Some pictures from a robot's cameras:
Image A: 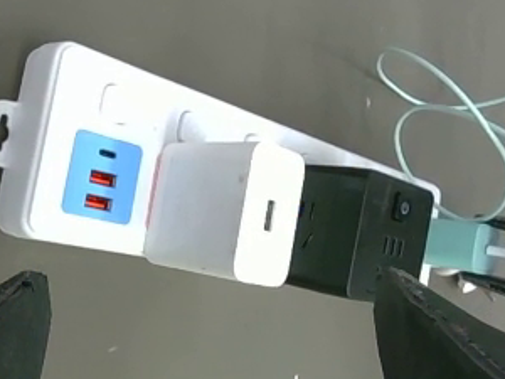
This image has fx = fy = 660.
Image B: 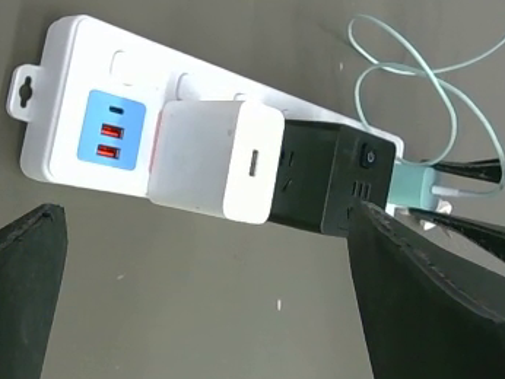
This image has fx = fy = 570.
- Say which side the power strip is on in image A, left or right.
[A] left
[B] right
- A
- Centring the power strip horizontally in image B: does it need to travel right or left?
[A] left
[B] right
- B
